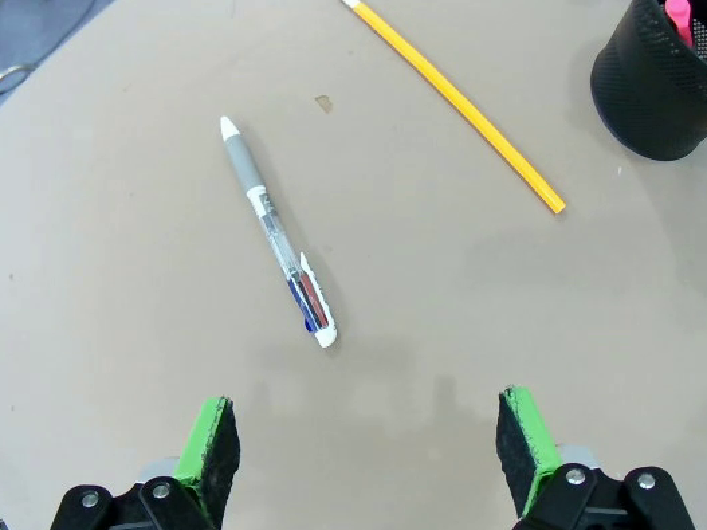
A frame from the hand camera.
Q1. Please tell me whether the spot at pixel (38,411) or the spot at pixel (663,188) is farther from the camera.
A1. the spot at pixel (38,411)

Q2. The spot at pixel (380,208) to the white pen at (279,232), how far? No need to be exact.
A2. 0.06 meters

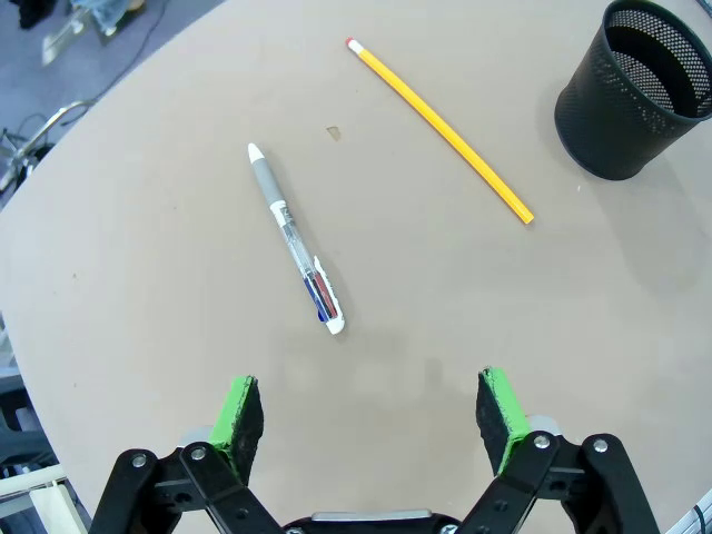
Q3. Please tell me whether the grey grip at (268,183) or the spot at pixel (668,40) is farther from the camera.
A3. the grey grip at (268,183)

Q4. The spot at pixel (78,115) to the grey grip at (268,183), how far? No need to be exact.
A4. 1.78 meters

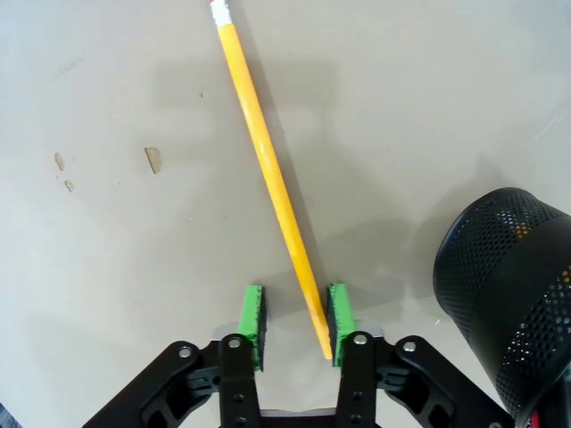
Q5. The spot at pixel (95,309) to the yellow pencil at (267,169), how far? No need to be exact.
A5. 0.14 meters

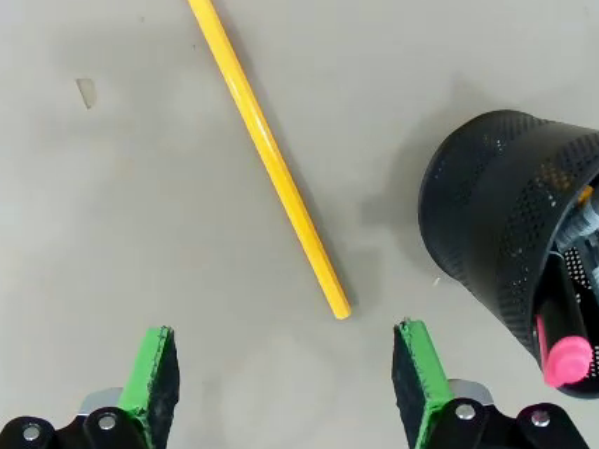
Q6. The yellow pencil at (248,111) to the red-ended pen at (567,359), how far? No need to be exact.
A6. 0.14 meters

